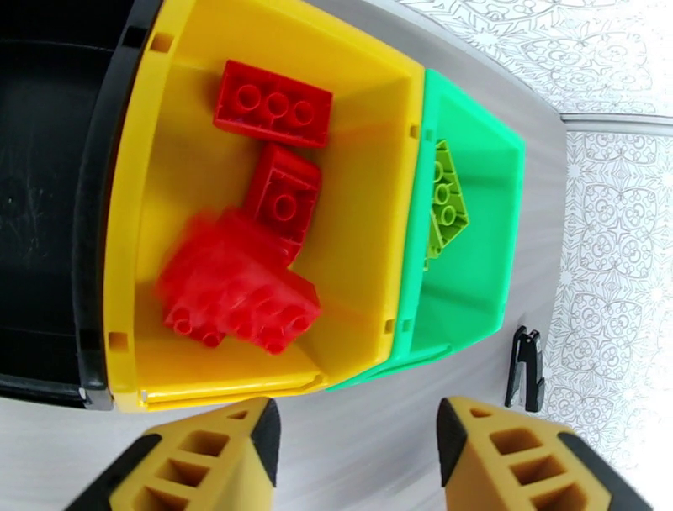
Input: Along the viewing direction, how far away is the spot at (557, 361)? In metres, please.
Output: Maybe 0.624 metres.
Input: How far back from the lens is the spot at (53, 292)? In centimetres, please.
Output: 12.1 centimetres, roughly.
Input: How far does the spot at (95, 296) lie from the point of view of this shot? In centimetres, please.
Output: Approximately 7.9 centimetres.
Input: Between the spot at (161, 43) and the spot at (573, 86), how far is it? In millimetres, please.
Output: My estimate is 538 millimetres.
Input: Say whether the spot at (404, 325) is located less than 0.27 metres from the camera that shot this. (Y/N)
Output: Y
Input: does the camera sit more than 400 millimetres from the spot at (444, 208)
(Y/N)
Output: N
